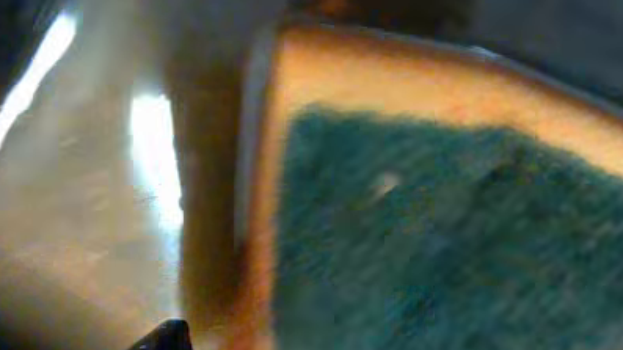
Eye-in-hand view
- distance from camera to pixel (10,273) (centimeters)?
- 10.0 cm
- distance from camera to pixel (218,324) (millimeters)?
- 103 mm
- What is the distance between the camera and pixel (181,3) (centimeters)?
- 7.6 cm
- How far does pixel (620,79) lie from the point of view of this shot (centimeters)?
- 7.7 cm
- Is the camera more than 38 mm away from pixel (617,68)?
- yes
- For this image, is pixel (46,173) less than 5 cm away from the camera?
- no
